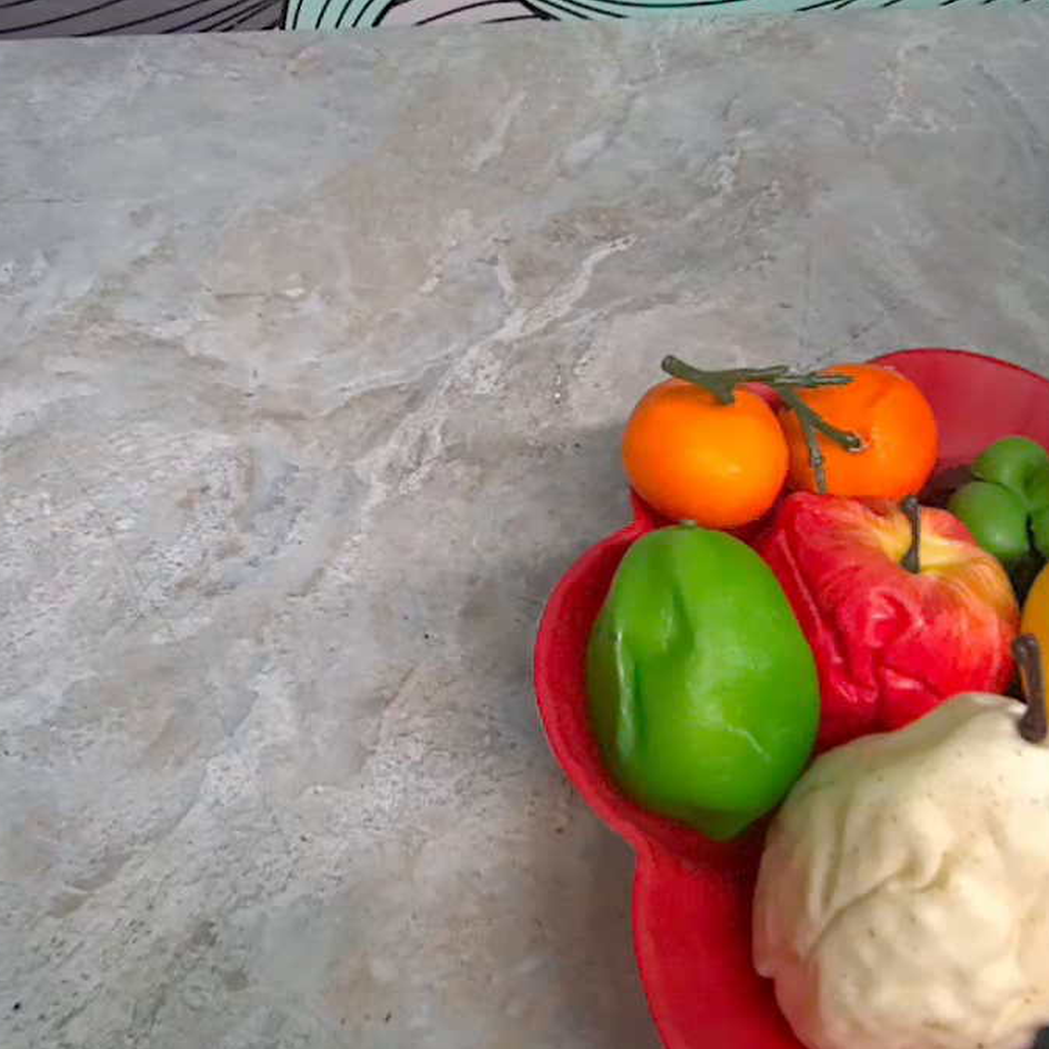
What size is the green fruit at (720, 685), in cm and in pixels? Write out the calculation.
Physical size ≈ 5.4 cm
Edges: (591, 633), (816, 725)
Apparent size = sqrt((816 - 591)^2 + (725 - 633)^2) = 243 px
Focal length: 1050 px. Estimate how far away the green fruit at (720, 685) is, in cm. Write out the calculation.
Depth = focal length * physical size / apparent size = 1050 * 5.4 / 243 = 23.3 cm
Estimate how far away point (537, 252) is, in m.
0.449
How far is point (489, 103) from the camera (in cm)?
53.0
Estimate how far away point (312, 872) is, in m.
0.267
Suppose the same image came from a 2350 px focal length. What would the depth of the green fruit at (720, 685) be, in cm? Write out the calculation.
Depth = focal length * physical size / apparent size = 2350 * 5.4 / 243 = 52.2 cm
